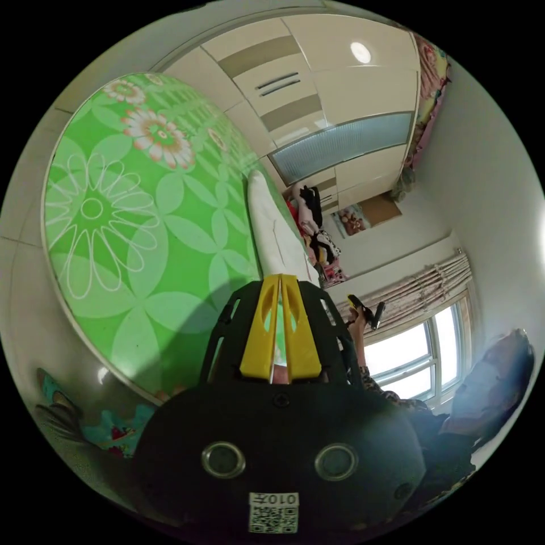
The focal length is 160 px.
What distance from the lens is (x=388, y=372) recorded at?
2.383 metres

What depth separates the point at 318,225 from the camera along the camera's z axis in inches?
71.28

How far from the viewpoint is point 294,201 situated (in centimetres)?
152.3

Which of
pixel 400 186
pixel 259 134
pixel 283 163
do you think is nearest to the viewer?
pixel 259 134

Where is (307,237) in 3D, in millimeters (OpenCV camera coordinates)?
(460, -563, 2107)

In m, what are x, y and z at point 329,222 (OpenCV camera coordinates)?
(1.002, -1.015, 2.693)

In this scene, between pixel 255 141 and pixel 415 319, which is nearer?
pixel 255 141

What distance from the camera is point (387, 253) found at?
89.72 inches

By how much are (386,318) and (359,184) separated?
1.956 meters

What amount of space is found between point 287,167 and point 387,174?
155.3 centimetres

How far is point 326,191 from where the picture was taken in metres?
1.786

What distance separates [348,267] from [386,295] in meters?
0.793

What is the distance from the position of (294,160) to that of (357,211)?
1829 mm

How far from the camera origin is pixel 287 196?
1619 millimetres

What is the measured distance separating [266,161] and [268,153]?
0.080 meters

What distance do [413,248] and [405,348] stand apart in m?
1.910

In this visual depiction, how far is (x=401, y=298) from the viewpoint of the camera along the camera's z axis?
73.00 inches

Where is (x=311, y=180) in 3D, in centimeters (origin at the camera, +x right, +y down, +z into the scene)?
(40.5, -106.8, 152.6)

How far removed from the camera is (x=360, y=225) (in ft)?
8.166

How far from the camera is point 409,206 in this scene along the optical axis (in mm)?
2104

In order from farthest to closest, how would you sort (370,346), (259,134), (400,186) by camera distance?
(370,346) → (400,186) → (259,134)

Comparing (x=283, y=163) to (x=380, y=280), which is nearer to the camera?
(x=283, y=163)

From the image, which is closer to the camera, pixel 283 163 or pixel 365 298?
pixel 283 163
